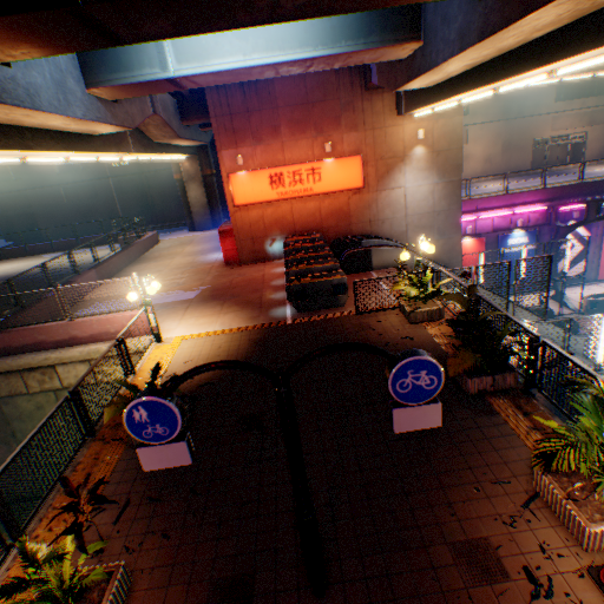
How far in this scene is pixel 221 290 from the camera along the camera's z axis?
1679cm

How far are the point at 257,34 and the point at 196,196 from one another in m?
22.8

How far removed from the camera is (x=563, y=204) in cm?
2288

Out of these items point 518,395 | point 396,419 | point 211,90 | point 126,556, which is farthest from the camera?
point 211,90

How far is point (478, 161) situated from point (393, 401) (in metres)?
47.2

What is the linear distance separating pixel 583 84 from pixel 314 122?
4180 centimetres

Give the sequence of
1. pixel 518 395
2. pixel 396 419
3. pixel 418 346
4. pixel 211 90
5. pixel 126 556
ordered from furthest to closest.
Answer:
pixel 211 90
pixel 418 346
pixel 518 395
pixel 126 556
pixel 396 419

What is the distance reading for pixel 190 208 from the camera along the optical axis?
32.5 meters

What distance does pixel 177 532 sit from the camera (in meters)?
5.89

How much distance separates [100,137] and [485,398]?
1539cm

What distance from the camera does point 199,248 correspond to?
2633 centimetres

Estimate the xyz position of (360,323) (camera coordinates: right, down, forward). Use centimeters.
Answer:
(182, 66, 1179)

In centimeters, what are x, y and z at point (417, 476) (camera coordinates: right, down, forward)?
(189, 285, 625)

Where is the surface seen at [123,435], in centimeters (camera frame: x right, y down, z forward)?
(-387, 289, 823)

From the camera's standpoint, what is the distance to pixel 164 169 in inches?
1628

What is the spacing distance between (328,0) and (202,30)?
248 centimetres

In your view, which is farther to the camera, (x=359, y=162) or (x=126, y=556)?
(x=359, y=162)

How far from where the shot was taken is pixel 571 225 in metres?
22.5

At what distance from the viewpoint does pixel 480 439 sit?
6788 millimetres

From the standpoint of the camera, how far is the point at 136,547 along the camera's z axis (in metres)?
5.75

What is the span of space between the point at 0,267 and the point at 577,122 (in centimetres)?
5963

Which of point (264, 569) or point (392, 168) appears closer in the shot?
point (264, 569)
